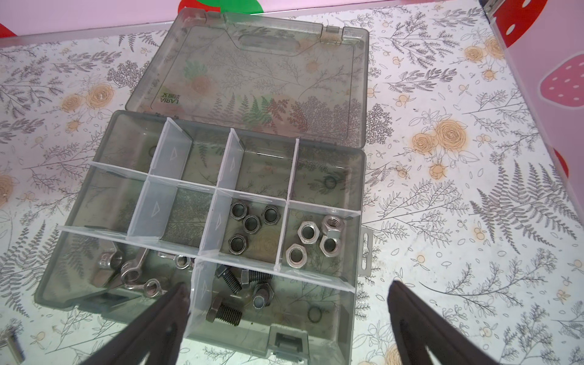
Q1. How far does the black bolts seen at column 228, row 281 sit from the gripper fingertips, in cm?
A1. about 15.1 cm

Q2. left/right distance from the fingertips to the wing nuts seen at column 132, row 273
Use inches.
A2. left by 6.9 in

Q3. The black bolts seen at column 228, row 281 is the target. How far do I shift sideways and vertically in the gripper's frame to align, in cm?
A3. left by 6.6 cm, then down by 10.3 cm

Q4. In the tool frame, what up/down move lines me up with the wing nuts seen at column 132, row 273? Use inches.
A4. down by 4.0 in

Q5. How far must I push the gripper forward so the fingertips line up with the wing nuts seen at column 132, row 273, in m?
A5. about 0.095 m

